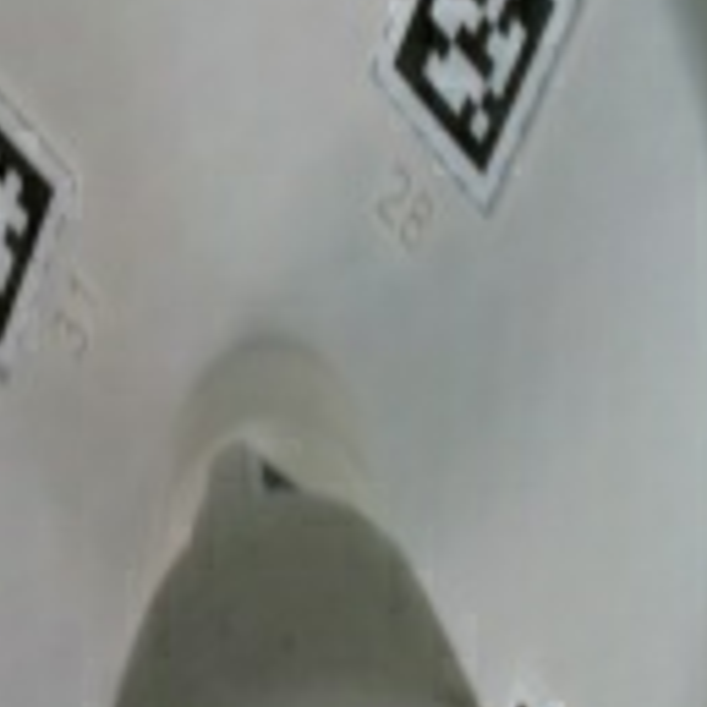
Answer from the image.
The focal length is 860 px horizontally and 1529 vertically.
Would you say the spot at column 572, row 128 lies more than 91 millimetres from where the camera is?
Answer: Yes.
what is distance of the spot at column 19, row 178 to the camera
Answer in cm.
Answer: The spot at column 19, row 178 sits about 15.2 centimetres away.
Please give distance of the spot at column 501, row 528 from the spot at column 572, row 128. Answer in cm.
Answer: Best guess: 4.4 centimetres.
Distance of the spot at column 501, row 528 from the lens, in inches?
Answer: Maybe 6.8 inches.
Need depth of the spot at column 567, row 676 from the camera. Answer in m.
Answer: It's 0.178 metres away.
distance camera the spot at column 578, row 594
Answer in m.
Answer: That's 0.175 metres.
